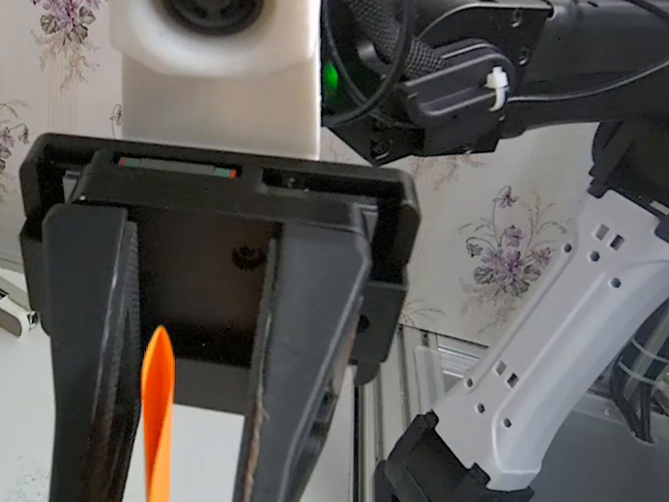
What's the camera's distance to the spot at pixel x=116, y=406 (mm)?
Answer: 128
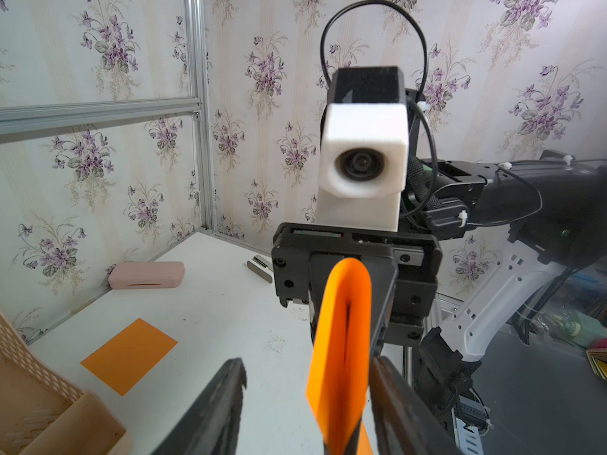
What's the camera's distance to the pink case at x=147, y=275 (mm)?
Answer: 664
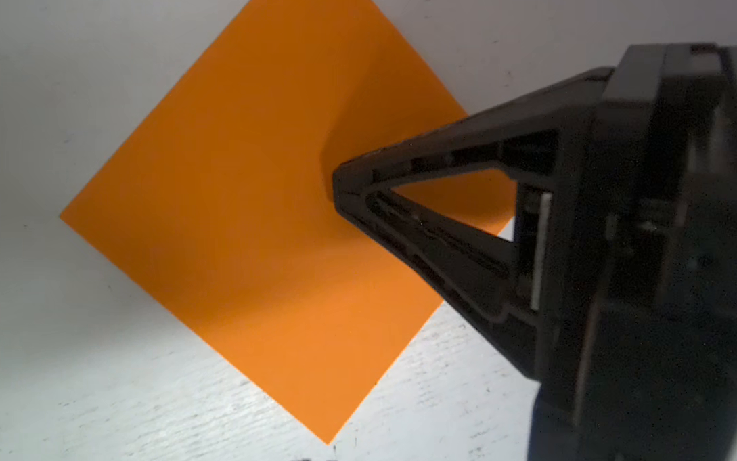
What's the camera's distance to the orange square paper at x=238, y=206 (mm)?
Answer: 149
